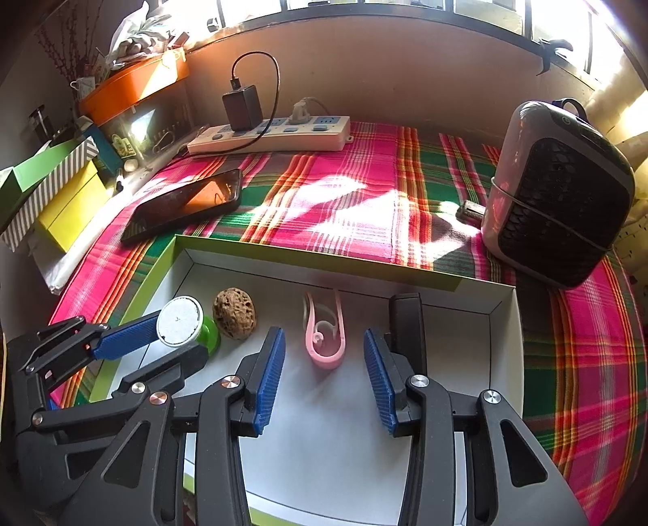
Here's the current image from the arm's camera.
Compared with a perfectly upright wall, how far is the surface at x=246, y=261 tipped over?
3 deg.
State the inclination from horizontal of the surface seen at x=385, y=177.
0 deg.
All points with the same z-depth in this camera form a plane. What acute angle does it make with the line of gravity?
51 deg.
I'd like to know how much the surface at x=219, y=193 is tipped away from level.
1 deg.
